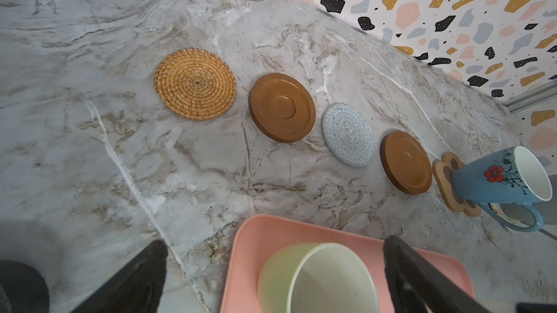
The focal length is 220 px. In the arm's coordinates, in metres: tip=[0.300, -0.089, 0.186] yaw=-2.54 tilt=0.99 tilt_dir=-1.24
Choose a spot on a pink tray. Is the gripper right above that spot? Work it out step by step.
Pink tray: at (268, 233)
Where the gripper would land: (210, 251)
Error right in the picture ≈ 0.066 m
Error up in the picture ≈ 0.018 m
Picture right, in the arm's axes = (cos(yaw), sin(yaw)) = (cos(-2.54), sin(-2.54)) = (-0.824, -0.566)
Picture up, in the arm's axes = (-sin(yaw), cos(yaw)) = (0.566, -0.824)
Move = error right × picture right + error up × picture up = 0.066 × (-0.824, -0.566) + 0.018 × (0.566, -0.824) = (-0.044, -0.052) m
Goal = tip + move = (0.300, -0.089) + (-0.044, -0.052) = (0.256, -0.141) m
Distance to move = √((-0.044)² + (-0.052)²) = 0.068 m
Lined up (within 0.02 m)? 0.068 ≥ 0.02, so no
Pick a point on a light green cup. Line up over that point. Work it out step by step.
Light green cup: at (315, 278)
Where the gripper would land: (210, 251)
Error right in the picture ≈ 0.107 m
Error up in the picture ≈ -0.024 m
Picture right, in the arm's axes = (cos(yaw), sin(yaw)) = (cos(-2.54), sin(-2.54)) = (-0.824, -0.566)
Picture up, in the arm's axes = (-sin(yaw), cos(yaw)) = (0.566, -0.824)
Move = error right × picture right + error up × picture up = 0.107 × (-0.824, -0.566) + (-0.024) × (0.566, -0.824) = (-0.102, -0.041) m
Goal = tip + move = (0.300, -0.089) + (-0.102, -0.041) = (0.198, -0.130) m
Distance to move = √((-0.102)² + (-0.041)²) = 0.110 m
Lined up before the move (within 0.02 m)? 0.110 ≥ 0.02, so no
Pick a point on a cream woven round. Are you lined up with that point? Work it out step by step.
Cream woven round: at (195, 81)
Where the gripper would land: (210, 251)
Error right in the picture ≈ -0.044 m
Error up in the picture ≈ 0.195 m
Picture right, in the arm's axes = (cos(yaw), sin(yaw)) = (cos(-2.54), sin(-2.54)) = (-0.824, -0.566)
Picture up, in the arm's axes = (-sin(yaw), cos(yaw)) = (0.566, -0.824)
Move = error right × picture right + error up × picture up = -0.044 × (-0.824, -0.566) + 0.195 × (0.566, -0.824) = (0.147, -0.136) m
Goal = tip + move = (0.300, -0.089) + (0.147, -0.136) = (0.447, -0.225) m
Distance to move = √(0.147² + (-0.136)²) = 0.200 m
Lined up (within 0.02 m)? 0.200 ≥ 0.02, so no
